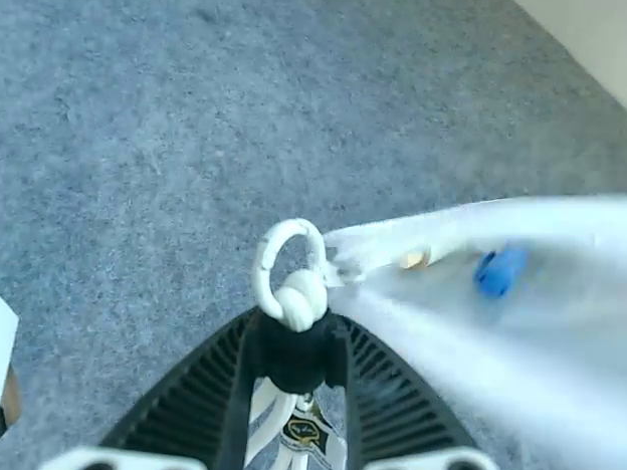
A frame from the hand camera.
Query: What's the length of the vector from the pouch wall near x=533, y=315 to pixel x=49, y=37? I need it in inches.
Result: 14.2
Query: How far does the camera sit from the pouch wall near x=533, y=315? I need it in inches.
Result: 10.6
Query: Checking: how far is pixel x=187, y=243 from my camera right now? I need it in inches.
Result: 9.8
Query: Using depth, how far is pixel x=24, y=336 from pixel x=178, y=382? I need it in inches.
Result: 6.0
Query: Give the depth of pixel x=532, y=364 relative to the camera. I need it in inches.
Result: 9.9
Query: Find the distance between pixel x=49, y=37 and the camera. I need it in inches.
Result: 12.2
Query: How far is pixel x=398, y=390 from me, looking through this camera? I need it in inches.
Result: 3.7
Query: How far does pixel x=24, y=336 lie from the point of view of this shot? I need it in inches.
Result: 8.1
